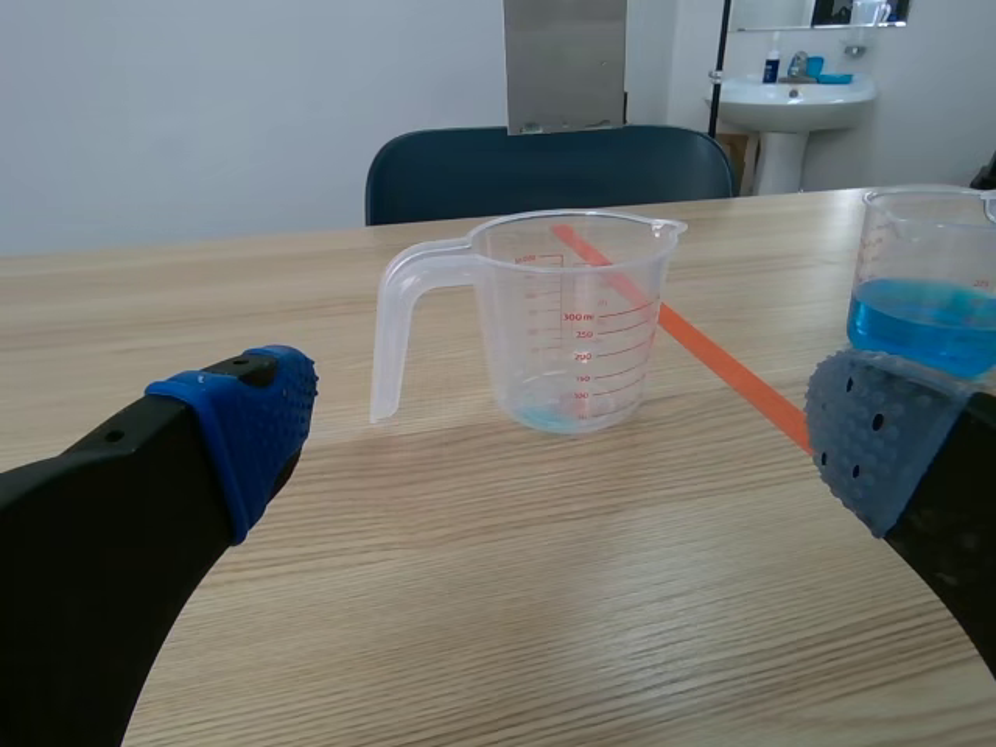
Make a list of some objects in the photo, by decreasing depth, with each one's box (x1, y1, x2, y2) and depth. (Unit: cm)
metal faucet: [780, 51, 817, 84], 181.2 cm
soap bottle: [763, 31, 780, 84], 177.4 cm
white pedestal sink: [719, 76, 876, 195], 176.7 cm
dark blue chair: [366, 126, 735, 226], 70.8 cm
clear plastic measuring cup: [848, 187, 996, 378], 30.6 cm
clear plastic measuring cup: [370, 212, 686, 433], 24.3 cm

